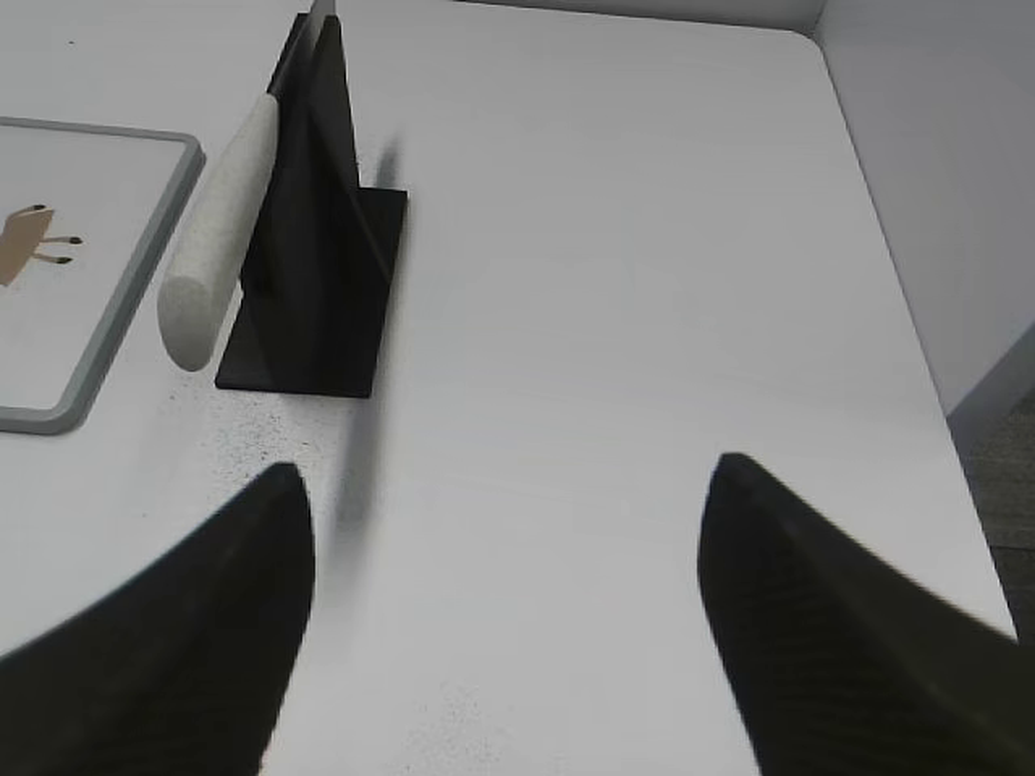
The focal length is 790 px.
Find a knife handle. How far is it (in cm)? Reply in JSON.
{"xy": [196, 291], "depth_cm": 25.6}
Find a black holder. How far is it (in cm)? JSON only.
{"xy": [317, 270], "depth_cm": 40.0}
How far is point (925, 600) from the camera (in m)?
0.081
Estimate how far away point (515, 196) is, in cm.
50.9
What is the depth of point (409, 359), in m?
0.426
